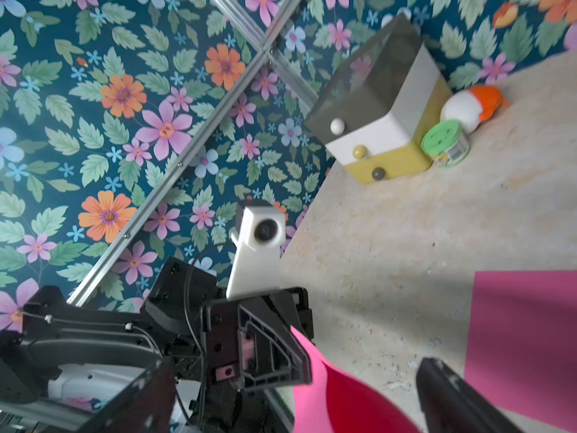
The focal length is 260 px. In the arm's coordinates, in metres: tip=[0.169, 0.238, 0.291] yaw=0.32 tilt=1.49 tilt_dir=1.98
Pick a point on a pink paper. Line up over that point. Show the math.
Pink paper: at (556, 358)
Where the gripper would land: below the image
Gap right in the image ≈ 0.071 m
Gap up in the image ≈ 0.091 m
Image right, in the arm's axes = (cos(yaw), sin(yaw)) = (cos(0.32), sin(0.32)) = (0.949, 0.315)
Image up, in the arm's axes = (-sin(yaw), cos(yaw)) = (-0.315, 0.949)
Move = gap right × image right + gap up × image up = 0.071 × (0.949, 0.315) + 0.091 × (-0.315, 0.949) = (0.039, 0.109) m
Target = tip + move = (0.169, 0.238) + (0.039, 0.109) = (0.208, 0.347) m
Distance to move = √(0.039² + 0.109²) = 0.116 m
Lined up to begin with (within 0.02 m)? 0.116 ≥ 0.02, so no
